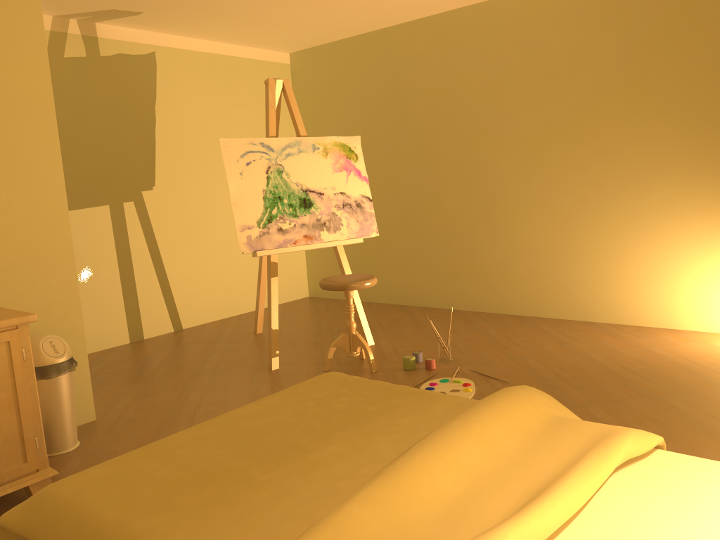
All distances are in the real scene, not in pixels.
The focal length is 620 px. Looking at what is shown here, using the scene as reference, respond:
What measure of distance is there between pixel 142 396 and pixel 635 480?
2.81 meters

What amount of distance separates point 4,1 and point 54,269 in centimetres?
123

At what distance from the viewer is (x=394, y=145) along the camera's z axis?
5413 millimetres

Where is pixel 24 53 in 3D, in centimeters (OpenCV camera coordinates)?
(-155, -100, 288)

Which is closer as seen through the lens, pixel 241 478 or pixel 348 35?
pixel 241 478

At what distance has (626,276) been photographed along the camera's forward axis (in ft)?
14.2

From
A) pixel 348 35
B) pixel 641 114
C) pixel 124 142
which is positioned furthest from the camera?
pixel 348 35

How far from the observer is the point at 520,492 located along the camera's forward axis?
4.45 feet

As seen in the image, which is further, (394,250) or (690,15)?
(394,250)

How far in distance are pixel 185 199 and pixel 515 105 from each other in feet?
9.02

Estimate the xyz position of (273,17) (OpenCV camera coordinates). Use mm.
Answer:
(-657, -1923, 4756)

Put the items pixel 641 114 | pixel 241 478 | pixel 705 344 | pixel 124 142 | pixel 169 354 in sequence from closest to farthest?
pixel 241 478
pixel 705 344
pixel 641 114
pixel 169 354
pixel 124 142

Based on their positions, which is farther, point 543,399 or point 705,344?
point 705,344

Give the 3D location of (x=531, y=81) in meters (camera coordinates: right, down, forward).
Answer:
(1.25, -1.37, 4.56)

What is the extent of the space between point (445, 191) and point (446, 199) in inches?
2.5

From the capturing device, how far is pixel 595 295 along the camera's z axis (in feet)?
14.7

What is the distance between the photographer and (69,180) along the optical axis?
4451mm

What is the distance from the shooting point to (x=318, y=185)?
415cm

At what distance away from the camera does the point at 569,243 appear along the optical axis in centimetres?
456

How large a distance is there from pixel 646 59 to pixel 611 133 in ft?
1.65

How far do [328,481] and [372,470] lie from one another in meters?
0.11

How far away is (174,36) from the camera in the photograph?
5.06 metres

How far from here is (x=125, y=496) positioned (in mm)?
1457
